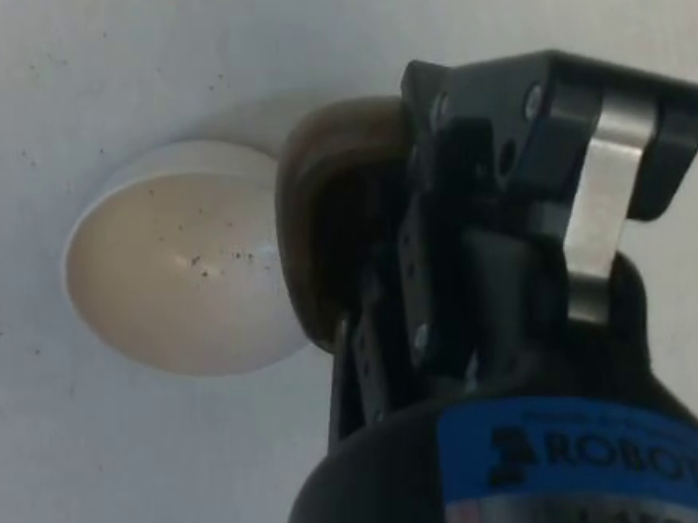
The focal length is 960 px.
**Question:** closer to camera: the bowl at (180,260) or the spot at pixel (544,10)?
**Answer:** The spot at pixel (544,10)

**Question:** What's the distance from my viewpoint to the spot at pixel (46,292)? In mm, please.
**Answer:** 475 mm

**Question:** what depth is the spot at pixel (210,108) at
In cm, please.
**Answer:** 41.2 cm

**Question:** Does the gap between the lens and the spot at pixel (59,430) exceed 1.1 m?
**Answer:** No

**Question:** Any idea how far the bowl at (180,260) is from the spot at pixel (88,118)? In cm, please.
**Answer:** 8.3 cm

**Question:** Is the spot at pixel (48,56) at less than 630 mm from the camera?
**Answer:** Yes

